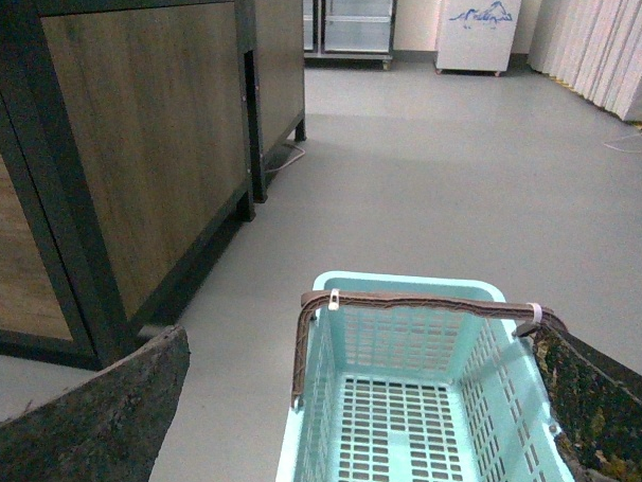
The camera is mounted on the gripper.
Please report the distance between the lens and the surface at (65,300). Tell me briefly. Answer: Relative to the camera, the surface at (65,300) sits at a depth of 62.7 centimetres.
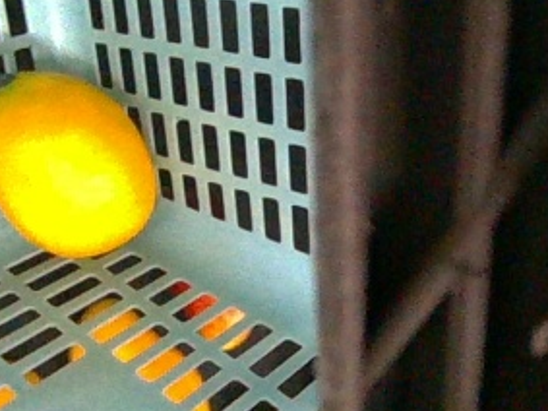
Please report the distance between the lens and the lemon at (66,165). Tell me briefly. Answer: Relative to the camera, the lemon at (66,165) sits at a depth of 28.9 centimetres.
